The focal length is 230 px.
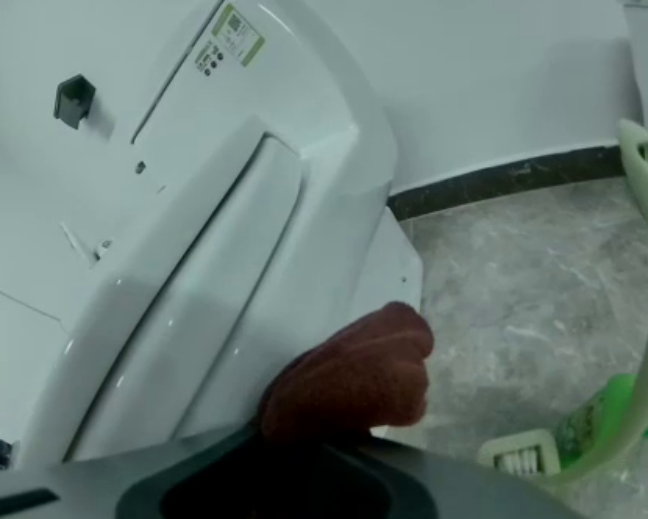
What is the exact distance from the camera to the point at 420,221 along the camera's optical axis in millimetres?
728

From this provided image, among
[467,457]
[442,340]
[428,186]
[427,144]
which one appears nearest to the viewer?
[467,457]

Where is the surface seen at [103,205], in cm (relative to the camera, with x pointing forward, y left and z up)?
(99.4, 120.5, 37.2)

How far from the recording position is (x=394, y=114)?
1.880ft

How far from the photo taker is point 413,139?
23.76 inches

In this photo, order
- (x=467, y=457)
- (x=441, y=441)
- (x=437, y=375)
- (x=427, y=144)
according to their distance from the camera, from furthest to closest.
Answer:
1. (x=427, y=144)
2. (x=437, y=375)
3. (x=441, y=441)
4. (x=467, y=457)

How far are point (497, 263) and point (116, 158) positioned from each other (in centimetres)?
137.4

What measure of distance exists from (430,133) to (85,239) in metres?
1.294

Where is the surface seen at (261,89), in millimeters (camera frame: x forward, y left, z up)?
(277, 71, 223)

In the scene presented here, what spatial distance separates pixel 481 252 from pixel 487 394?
0.332 metres

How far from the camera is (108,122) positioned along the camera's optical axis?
2.138ft

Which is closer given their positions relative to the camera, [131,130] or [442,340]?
[442,340]

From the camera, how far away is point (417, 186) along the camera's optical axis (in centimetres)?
68.5

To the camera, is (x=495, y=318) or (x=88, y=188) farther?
(x=88, y=188)

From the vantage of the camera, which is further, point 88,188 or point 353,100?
point 88,188

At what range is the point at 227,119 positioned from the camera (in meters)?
0.318

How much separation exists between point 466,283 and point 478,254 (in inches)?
3.65

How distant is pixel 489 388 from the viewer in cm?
32.7

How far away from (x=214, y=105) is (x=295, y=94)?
0.445ft

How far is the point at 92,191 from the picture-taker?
926 mm

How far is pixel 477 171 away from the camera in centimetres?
60.5

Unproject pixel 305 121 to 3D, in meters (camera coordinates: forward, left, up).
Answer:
(0.279, 0.018, 0.170)

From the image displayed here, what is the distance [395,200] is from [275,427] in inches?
29.08
